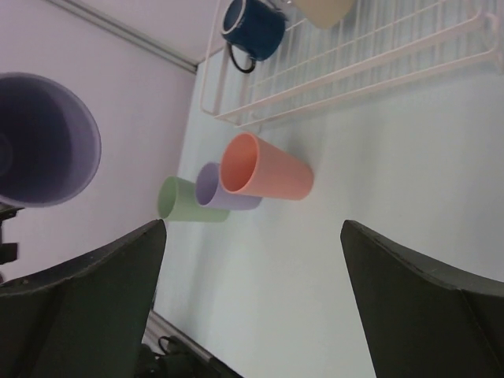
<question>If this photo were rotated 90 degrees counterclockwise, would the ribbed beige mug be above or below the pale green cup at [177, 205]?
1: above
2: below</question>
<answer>1: above</answer>
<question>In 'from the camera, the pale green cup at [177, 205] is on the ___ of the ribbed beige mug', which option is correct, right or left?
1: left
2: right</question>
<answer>1: left</answer>
